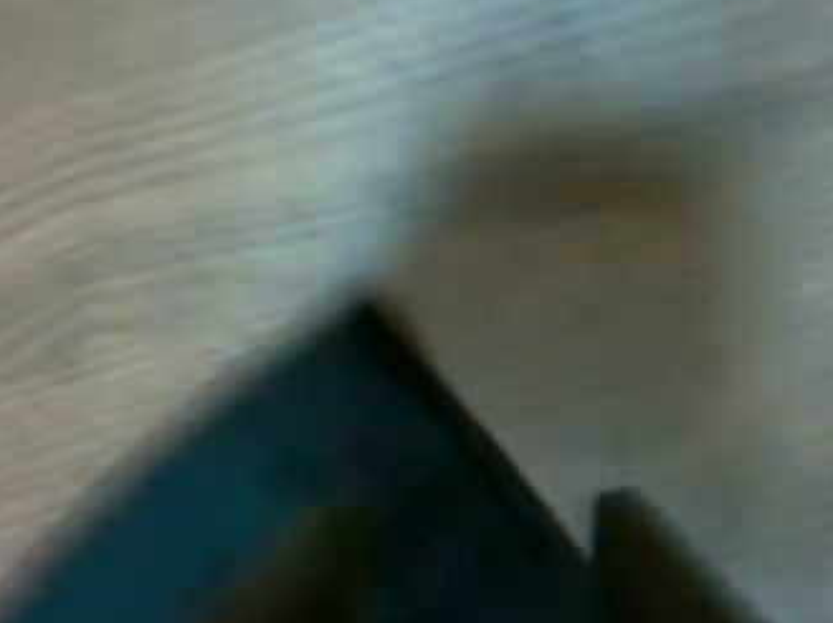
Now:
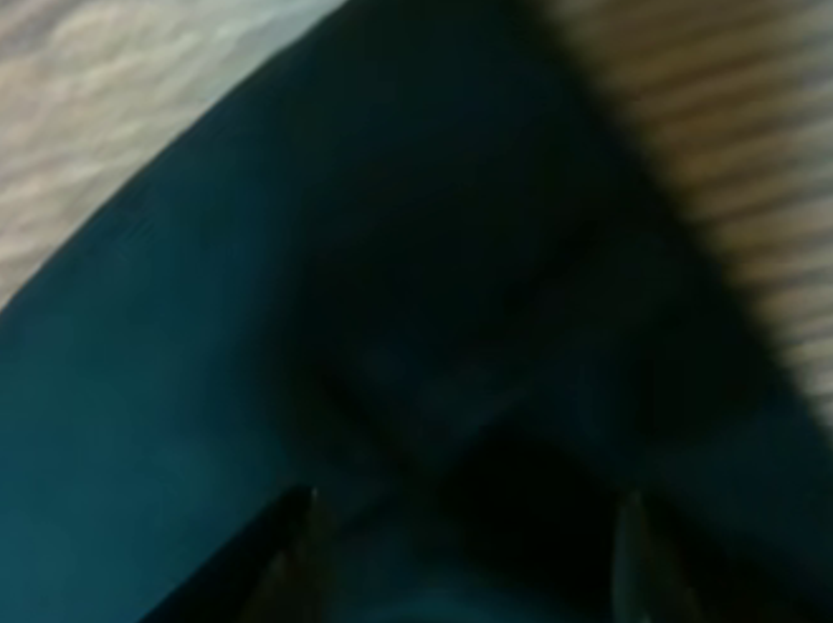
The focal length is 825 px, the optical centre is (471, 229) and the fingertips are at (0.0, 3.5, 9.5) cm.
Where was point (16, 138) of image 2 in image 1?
[44, 425]
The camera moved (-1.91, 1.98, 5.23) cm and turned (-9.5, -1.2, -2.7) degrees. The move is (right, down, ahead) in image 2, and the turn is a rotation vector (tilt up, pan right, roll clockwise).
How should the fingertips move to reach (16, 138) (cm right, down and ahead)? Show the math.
Match in image 1: (44, 425)
Lens distortion: small
Corrected for the turn = (44, 425) rotated by (9.5, 1.2, 2.7) degrees = (70, 264)
Parallax in y = 264 − 138 = 126 px
Pixels from centre = 264 − 229 = 35 px
Depth = (focal length × move down − pixels from centre × move ahead) ÷ parallax = (825 × 1.98 − 35 × 5.23) ÷ 126 = (1633.5 − 183.05) ÷ 126 = 1450.45 ÷ 126 = 11.5 cm
Right of the camera = (x − centre x) × depth ÷ focal length = (16 − 471) × 11.5 ÷ 825 = -6.3 cm
Down from the camera = (y − centre y) × depth ÷ focal length = (138 − 229) × 11.5 ÷ 825 = -1.3 cm
Offset = (right, down, depth) − fingertips = (-6.3, -1.3, 11.5) − (0.0, 3.5, 9.5) = (-6.3, -4.8, 2.0) cm
Would the fingertips close on that exact spot? no
